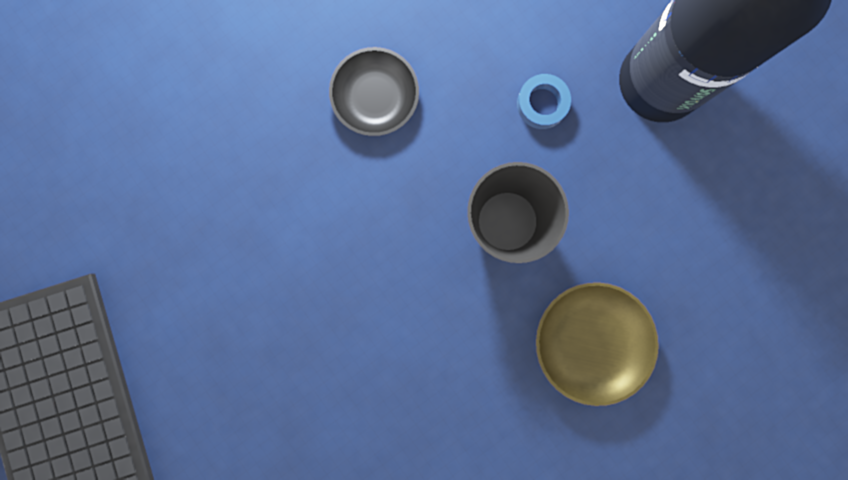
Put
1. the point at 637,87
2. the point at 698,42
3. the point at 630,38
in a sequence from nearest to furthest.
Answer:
the point at 698,42 < the point at 637,87 < the point at 630,38

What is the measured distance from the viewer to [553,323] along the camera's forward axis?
2.326ft

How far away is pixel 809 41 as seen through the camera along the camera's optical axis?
74.0cm

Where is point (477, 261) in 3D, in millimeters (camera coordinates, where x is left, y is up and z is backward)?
(-53, -21, -723)

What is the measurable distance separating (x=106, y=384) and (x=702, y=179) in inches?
24.39

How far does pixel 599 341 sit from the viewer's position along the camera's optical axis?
71.3 centimetres

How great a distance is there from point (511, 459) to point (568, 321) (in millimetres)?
146

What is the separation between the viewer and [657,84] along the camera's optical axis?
25.58 inches

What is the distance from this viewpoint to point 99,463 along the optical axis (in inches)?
27.35

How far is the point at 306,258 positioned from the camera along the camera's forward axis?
72.3cm

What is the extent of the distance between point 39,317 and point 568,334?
1.695 ft

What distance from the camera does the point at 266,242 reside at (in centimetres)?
72.5

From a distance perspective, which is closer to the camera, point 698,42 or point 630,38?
point 698,42

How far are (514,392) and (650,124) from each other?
11.89 inches

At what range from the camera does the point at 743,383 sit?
0.714 m

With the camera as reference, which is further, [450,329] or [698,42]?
[450,329]

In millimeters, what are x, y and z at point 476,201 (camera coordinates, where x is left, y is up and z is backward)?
(-49, 36, -671)
